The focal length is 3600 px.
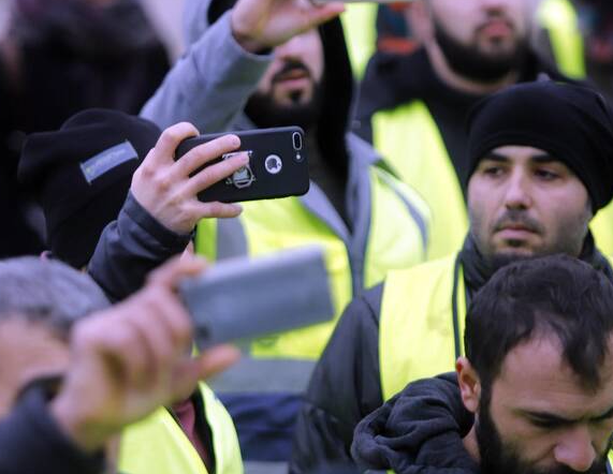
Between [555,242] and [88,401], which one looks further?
[555,242]

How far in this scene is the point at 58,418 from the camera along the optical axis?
12.7 ft

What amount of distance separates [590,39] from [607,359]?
678 cm

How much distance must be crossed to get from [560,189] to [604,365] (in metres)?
1.90

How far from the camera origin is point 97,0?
12891 mm

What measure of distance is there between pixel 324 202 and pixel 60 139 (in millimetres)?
1857

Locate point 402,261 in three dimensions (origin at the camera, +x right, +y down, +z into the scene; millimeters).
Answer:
(238, 60, 8985)

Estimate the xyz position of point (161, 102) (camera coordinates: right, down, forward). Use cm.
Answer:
(-33, -31, 824)

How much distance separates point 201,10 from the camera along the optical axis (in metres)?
8.80

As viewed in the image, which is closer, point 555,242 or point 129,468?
point 129,468

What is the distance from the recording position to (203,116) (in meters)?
7.91

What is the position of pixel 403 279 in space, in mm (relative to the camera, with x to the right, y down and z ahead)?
(211, 92, 7844)

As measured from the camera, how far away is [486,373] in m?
6.26

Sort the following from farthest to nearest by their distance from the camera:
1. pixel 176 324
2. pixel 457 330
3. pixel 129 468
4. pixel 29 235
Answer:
pixel 29 235
pixel 457 330
pixel 129 468
pixel 176 324

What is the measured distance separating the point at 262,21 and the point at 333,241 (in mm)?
1519

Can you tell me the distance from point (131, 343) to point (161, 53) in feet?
30.7

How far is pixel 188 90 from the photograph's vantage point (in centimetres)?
791

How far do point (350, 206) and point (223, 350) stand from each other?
17.9 feet

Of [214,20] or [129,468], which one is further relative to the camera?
[214,20]

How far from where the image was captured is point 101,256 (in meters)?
6.33

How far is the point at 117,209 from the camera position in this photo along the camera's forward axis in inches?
283

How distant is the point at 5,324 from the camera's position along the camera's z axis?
4666 mm

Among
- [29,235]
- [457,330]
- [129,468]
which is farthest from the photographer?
[29,235]
